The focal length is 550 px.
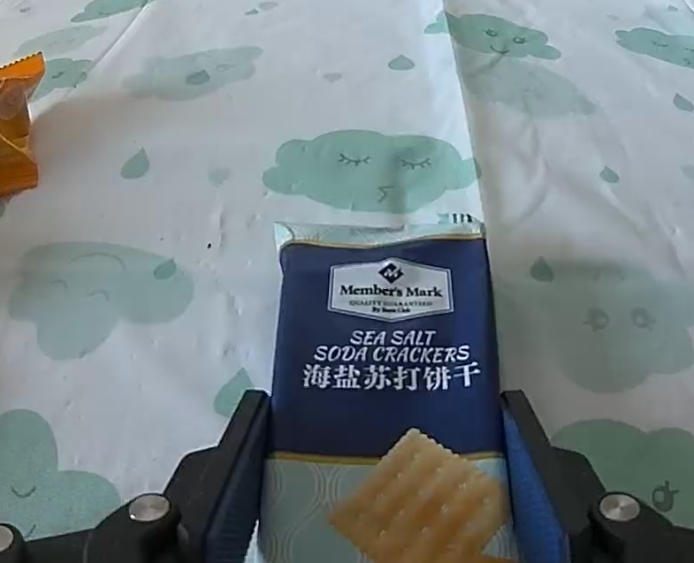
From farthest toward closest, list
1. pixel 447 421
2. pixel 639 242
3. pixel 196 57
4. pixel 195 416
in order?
pixel 196 57 → pixel 639 242 → pixel 195 416 → pixel 447 421

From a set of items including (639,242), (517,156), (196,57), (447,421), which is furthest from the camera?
(196,57)

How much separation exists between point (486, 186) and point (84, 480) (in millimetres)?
150

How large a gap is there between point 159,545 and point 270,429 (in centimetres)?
4.1

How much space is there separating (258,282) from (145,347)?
3.8 centimetres

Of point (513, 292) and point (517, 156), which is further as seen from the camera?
point (517, 156)

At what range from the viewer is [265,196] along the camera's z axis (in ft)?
0.581

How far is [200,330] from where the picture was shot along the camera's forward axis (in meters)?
0.146

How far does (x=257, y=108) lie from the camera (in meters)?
0.208

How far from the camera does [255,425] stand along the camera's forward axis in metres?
0.105

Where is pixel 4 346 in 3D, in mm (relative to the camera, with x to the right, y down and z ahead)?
(-107, 21, 145)

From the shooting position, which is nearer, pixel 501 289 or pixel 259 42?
pixel 501 289

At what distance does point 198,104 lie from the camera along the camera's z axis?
21.4 cm

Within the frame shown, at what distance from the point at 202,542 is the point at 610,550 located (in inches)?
2.38

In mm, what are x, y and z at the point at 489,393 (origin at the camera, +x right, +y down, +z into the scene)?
(30, 24, 111)

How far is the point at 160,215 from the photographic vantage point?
6.86 inches

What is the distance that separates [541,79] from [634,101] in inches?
1.72

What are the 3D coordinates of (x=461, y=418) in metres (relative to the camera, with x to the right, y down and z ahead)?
(0.023, 0.028, 0.108)

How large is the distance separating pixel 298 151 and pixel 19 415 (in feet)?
0.421

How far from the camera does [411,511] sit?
9.7 cm

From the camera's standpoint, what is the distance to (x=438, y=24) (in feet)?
0.815

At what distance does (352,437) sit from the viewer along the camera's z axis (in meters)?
0.108
